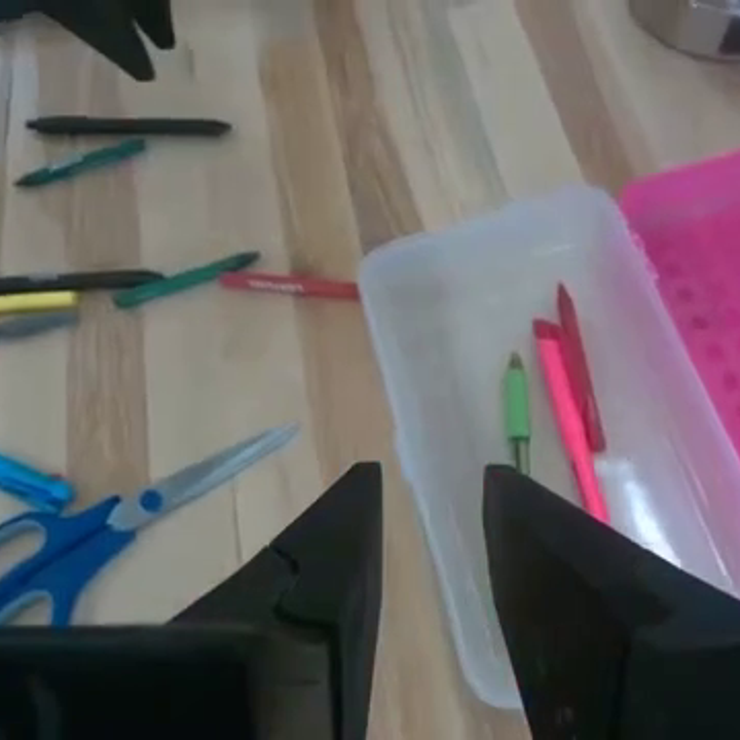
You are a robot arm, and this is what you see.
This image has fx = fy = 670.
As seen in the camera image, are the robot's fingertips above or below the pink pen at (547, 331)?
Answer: Below
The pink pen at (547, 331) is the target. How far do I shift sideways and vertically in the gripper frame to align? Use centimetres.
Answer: Right: 8 centimetres and down: 4 centimetres
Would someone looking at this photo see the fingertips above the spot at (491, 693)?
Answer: Yes
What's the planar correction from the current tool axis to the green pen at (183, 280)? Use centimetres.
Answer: Left: 12 centimetres and down: 3 centimetres
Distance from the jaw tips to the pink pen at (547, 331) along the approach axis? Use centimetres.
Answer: About 22 centimetres
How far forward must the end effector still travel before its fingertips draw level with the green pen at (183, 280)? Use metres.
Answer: About 0.28 metres
